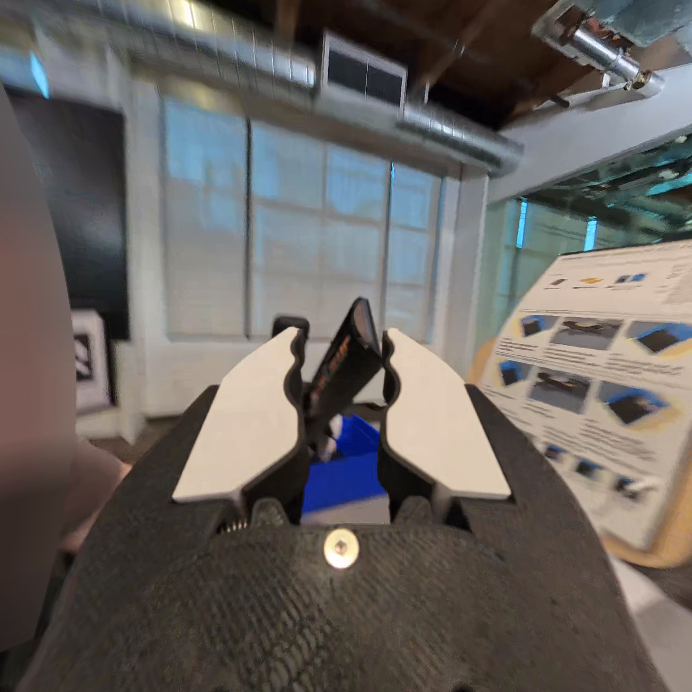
> distance camera point (655, 596)
Measure in feet. Just the number.
1.3
> Need the closer of point (354, 41) and point (177, 17) to the camera.
point (177, 17)
> Identify whichever of point (106, 141) and point (328, 70) lies farther from the camera.
point (328, 70)
> How far into the scene is point (669, 79), counting from the camera, in feet? Just the number.
6.4
> Please give distance of point (354, 41) from point (177, 17). Measure in feet. Just the number.
4.9
